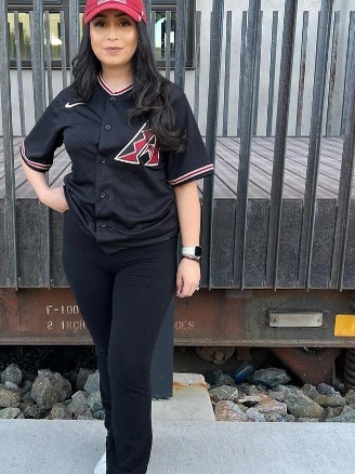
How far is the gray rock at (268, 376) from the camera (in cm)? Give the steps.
Edges: (251, 378), (291, 378)
Physical size ≈ 25.3 cm
Apparent size = 291 - 251 = 40 px
Focal length ≈ 610 px
Depth = focal length * physical size / apparent size = 610 * 25.3 / 40 = 385.8 cm
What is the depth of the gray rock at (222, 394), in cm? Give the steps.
Edges: (209, 394), (238, 392)
Physical size ≈ 16.9 cm
Apparent size = sqrt((238 - 209)^2 + (394 - 392)^2) = 29 px
Depth = focal length * physical size / apparent size = 610 * 16.9 / 29 = 355.5 cm
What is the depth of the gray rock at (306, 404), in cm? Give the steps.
Edges: (285, 391), (322, 418)
Physical size ≈ 25.6 cm
Apparent size = sqrt((322 - 285)^2 + (418 - 391)^2) = 46 px
Depth = focal length * physical size / apparent size = 610 * 25.6 / 46 = 339.5 cm
